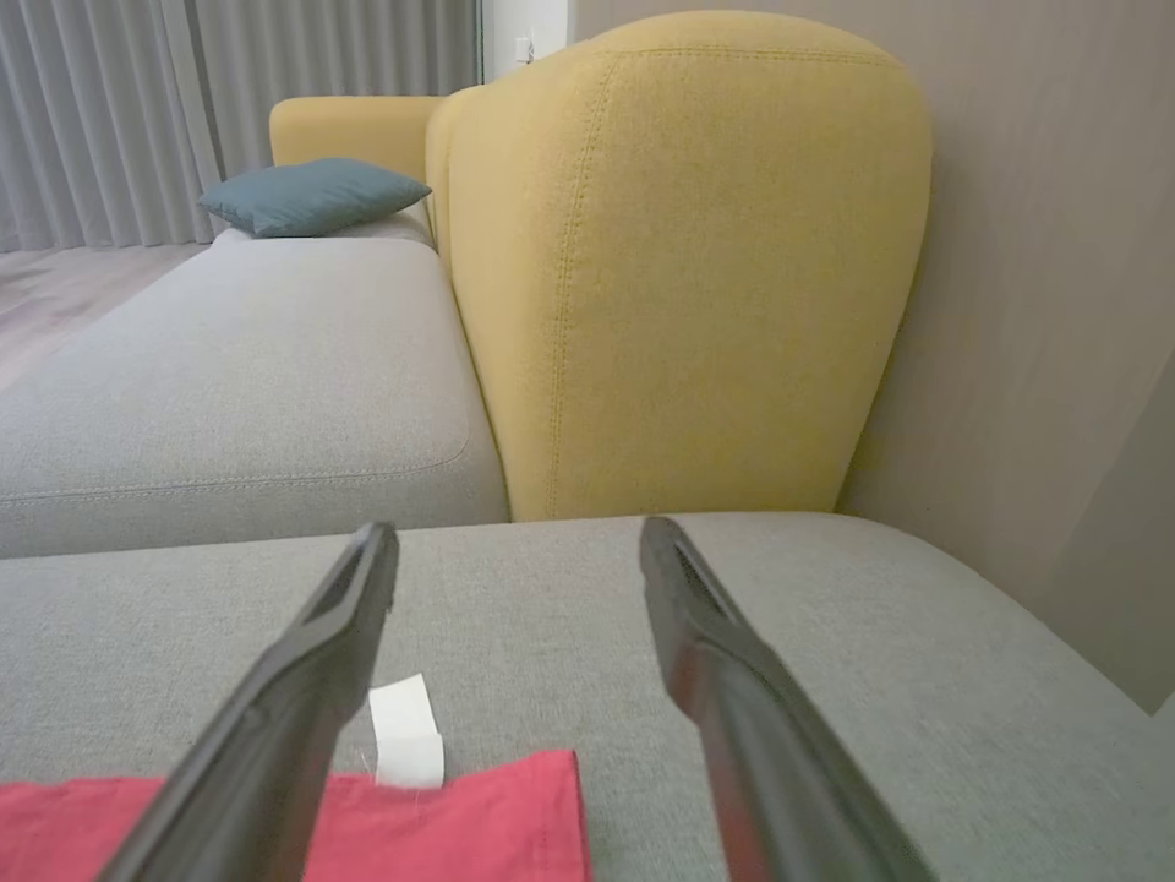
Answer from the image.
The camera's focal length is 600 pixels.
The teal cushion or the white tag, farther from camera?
the teal cushion
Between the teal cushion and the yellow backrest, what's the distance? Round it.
133 cm
